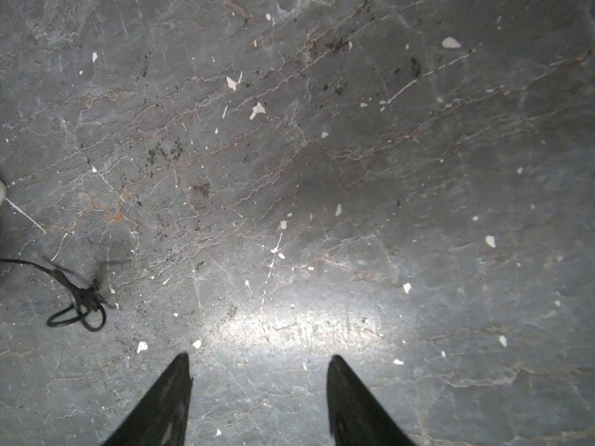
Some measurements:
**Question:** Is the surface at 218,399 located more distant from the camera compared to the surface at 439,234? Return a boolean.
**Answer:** True

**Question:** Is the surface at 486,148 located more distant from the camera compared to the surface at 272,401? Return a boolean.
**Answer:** False

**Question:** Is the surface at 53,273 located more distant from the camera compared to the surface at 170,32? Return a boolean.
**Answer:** True

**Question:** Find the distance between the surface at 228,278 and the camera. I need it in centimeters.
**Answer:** It's 17.8 centimeters away.

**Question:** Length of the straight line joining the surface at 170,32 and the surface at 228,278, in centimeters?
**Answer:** It comes to 16.5 centimeters.

